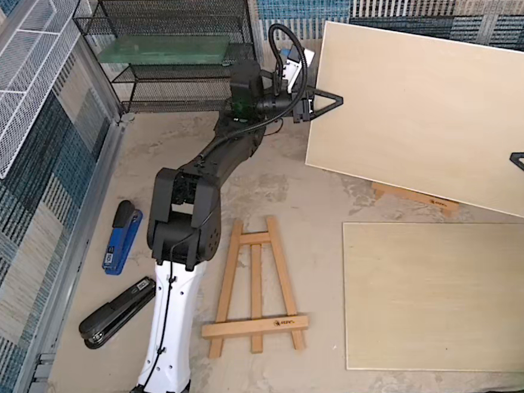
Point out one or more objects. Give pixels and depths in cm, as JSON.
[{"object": "green board on shelf", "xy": [125, 48], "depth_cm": 100.3}]
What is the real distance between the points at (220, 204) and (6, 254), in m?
0.468
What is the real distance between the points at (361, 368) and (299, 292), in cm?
18.4
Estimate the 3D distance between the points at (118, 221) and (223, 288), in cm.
27.0
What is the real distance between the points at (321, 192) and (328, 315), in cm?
28.9
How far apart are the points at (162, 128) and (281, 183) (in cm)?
37.5
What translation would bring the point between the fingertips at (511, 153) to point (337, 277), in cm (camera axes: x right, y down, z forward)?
-31.9, 25.3, 8.6
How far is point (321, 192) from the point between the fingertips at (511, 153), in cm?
42.4
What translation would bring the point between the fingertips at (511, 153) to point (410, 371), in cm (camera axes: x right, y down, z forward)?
-19.3, 38.8, -3.1
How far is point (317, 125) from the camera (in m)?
0.938
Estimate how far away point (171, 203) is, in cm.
64.9
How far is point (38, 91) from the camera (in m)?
0.740
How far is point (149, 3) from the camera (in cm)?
103.1
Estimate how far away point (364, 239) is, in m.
0.979
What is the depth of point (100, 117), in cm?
121.2
